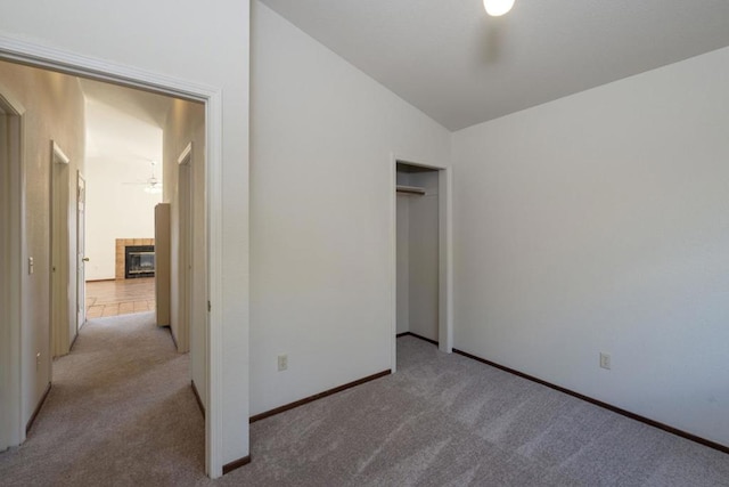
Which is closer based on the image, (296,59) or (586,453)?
(586,453)

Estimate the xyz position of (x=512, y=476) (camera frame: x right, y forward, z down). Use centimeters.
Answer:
(81, 182, 127)

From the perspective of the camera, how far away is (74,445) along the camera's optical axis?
6.75ft

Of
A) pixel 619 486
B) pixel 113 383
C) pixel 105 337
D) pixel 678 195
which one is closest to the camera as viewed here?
pixel 619 486

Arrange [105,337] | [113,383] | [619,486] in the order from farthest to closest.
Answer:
[105,337] > [113,383] > [619,486]

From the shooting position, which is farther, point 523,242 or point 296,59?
point 523,242

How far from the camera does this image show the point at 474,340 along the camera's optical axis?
3.49 metres

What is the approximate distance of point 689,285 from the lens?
7.13 feet

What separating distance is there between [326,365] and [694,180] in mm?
2871

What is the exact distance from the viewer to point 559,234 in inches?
110

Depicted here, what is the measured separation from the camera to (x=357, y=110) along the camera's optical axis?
2.88 metres

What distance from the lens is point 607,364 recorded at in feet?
8.32

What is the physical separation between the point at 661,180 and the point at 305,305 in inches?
105

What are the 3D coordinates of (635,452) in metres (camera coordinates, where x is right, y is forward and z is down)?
(1.66, 2.04, 1.28)

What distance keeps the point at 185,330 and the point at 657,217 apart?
4339 millimetres

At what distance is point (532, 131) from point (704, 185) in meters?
1.25

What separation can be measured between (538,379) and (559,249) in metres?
1.17

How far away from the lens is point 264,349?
7.93ft

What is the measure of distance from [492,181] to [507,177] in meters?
0.16

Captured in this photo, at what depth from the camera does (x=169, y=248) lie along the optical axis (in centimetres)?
449

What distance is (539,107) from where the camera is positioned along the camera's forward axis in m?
2.91

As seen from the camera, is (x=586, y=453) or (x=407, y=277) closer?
(x=586, y=453)

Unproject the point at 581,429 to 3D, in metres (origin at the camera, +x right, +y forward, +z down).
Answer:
(1.47, 2.27, 1.26)
